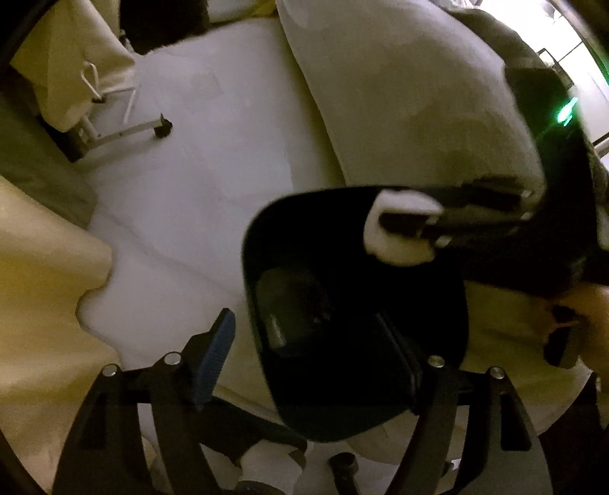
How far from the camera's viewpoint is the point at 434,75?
18.8cm

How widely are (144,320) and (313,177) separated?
19.10 inches

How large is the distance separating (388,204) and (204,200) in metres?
0.413

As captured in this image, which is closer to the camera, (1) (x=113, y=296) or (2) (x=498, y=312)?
(2) (x=498, y=312)

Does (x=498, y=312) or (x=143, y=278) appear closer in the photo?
(x=498, y=312)

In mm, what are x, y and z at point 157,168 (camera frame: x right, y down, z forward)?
(-343, -197, 452)

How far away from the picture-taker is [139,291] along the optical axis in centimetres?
38.9

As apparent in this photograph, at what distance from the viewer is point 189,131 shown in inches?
19.32

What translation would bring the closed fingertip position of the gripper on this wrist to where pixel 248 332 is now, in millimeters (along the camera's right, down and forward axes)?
(-103, 119, 291)

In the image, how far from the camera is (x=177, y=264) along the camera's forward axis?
423 mm

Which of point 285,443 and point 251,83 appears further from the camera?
point 251,83

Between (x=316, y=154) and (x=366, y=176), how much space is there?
0.236 m

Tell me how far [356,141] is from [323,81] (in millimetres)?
206

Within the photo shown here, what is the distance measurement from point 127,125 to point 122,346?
525mm

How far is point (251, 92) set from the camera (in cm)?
55.9

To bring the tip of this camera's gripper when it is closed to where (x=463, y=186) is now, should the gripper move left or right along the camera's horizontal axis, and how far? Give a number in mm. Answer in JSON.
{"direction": "right", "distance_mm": 124}

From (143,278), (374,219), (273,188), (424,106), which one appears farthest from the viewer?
(273,188)

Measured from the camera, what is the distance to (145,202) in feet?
1.412

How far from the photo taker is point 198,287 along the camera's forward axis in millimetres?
422

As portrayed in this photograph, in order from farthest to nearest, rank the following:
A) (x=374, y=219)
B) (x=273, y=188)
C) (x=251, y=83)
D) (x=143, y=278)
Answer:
1. (x=251, y=83)
2. (x=273, y=188)
3. (x=143, y=278)
4. (x=374, y=219)

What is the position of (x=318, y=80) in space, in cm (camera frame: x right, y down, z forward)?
(3.7, -40.1, 43.7)

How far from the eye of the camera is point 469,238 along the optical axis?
0.089m

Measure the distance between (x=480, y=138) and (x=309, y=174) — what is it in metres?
0.403

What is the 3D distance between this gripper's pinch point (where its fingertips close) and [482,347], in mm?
212

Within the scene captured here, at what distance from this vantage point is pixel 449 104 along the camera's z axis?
18.4 cm

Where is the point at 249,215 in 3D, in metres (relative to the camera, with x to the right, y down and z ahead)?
(-0.111, -0.076, 0.476)

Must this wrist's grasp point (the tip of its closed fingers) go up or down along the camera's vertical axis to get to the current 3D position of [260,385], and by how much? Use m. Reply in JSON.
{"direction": "down", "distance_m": 0.228}
